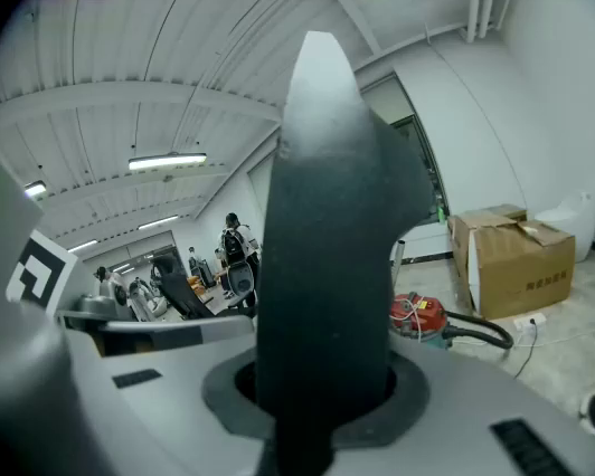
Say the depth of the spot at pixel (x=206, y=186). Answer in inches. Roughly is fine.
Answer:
165 inches
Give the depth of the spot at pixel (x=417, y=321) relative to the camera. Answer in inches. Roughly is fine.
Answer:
24 inches
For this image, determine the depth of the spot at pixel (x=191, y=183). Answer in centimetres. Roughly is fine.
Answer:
373 centimetres
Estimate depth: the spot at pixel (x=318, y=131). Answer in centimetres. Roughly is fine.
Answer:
6 centimetres
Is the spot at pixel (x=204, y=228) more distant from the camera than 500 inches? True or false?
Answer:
false
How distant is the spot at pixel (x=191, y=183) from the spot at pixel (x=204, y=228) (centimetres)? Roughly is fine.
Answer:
225 centimetres
